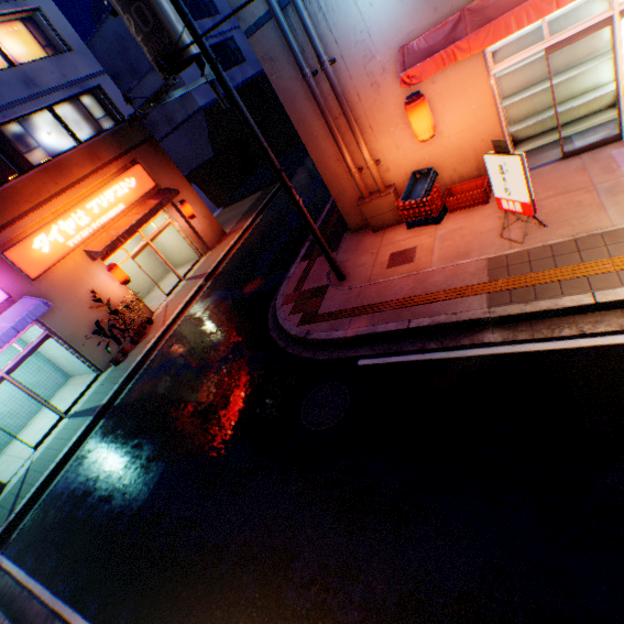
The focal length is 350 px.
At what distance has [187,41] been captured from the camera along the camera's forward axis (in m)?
5.49

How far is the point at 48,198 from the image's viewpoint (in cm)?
1222

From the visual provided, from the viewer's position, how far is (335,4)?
723 centimetres

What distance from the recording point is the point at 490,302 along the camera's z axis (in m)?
6.22

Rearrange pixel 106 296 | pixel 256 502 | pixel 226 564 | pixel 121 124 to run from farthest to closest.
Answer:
pixel 121 124, pixel 106 296, pixel 256 502, pixel 226 564

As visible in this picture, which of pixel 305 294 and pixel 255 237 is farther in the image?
pixel 255 237

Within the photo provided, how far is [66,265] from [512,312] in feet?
46.6

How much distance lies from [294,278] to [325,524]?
703 cm

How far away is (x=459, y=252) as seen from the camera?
7640mm

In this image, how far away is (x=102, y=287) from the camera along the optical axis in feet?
44.6

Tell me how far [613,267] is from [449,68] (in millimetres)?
5155

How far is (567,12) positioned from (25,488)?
57.7 ft

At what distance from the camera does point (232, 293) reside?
13053 mm

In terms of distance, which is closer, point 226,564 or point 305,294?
point 226,564

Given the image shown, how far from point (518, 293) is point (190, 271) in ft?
49.1

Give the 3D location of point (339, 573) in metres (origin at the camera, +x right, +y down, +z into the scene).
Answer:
(0.33, 3.27, 4.52)

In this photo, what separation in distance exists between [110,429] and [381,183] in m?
10.4

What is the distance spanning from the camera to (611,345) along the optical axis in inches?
193

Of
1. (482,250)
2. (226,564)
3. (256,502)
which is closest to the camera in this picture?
(226,564)

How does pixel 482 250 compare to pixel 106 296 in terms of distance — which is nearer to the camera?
pixel 482 250

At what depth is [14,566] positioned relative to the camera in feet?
25.7

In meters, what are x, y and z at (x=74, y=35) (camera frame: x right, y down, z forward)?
(-9.86, -11.46, 13.88)

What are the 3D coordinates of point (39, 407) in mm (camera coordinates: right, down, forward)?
(-11009, 3832, 13796)
